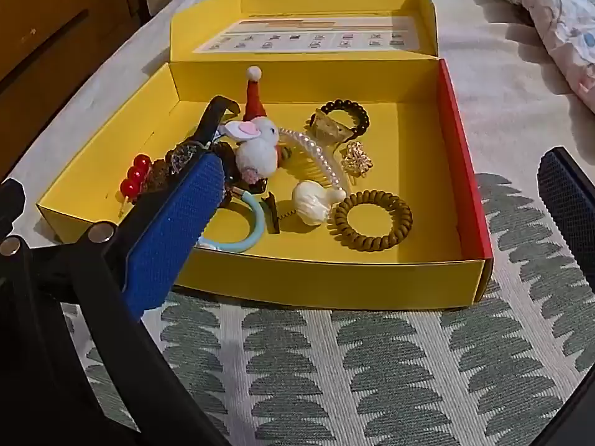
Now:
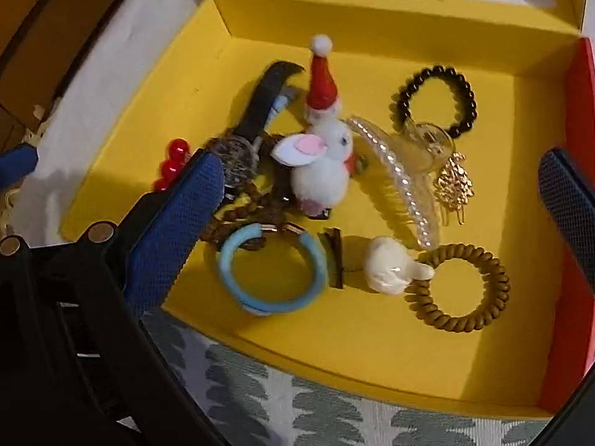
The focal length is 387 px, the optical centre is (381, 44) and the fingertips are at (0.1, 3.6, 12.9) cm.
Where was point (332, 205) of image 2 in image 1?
[267, 175]
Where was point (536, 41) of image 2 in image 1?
[407, 70]
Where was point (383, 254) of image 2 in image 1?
[307, 187]
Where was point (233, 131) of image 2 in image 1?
[190, 139]
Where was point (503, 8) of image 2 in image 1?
[381, 52]
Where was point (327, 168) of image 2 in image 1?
[262, 144]
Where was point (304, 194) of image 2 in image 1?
[245, 164]
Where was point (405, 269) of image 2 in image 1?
[325, 197]
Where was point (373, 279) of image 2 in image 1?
[301, 204]
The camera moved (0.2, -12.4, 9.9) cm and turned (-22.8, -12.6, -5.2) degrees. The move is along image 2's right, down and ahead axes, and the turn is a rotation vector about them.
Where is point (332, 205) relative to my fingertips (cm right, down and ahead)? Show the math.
Same point in image 1: (267, 175)
Lens distortion: noticeable, but triangulation still works here
Without the rotation = (267, 175) rotated by (22.8, 12.6, 5.2) degrees = (356, 8)
Shift in y = 8 - 205 = -197 px
Pixels from centre = 8 - 44 = -36 px
Depth = (focal length * move down - pixels from centre * move ahead) / shift = (387 * (-12.4) - (-36) * 9.9) / (-197) = (-4798.8 - (-356.4)) / (-197) = -4442.4 / (-197) = 22.6 cm
Right of the camera ≈ -3.0 cm
Down from the camera ≈ 10.1 cm
Offset = (right, down, depth) - fingertips = (-3.0, 10.1, 22.6) - (0.1, 3.6, 12.9) = (-3.1, 6.5, 9.7) cm
Between the fingers? no
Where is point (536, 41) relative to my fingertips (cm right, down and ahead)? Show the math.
Same point in image 1: (407, 70)
Lens distortion: small
Without the rotation = (407, 70) rotated by (22.8, 12.6, 5.2) degrees = (505, -85)
Shift in y = -85 - 41 = -126 px
Pixels from centre = -85 - 44 = -129 px
Depth = (focal length * move down - pixels from centre * move ahead) / shift = (387 * (-12.4) - (-129) * 9.9) / (-126) = (-4798.8 - (-1277.1)) / (-126) = -3521.7 / (-126) = 27.9 cm
Right of the camera ≈ 11.9 cm
Down from the camera ≈ -0.2 cm
Offset = (right, down, depth) - fingertips = (11.9, -0.2, 27.9) - (0.1, 3.6, 12.9) = (11.8, -3.8, 15.0) cm
Between the fingers? no
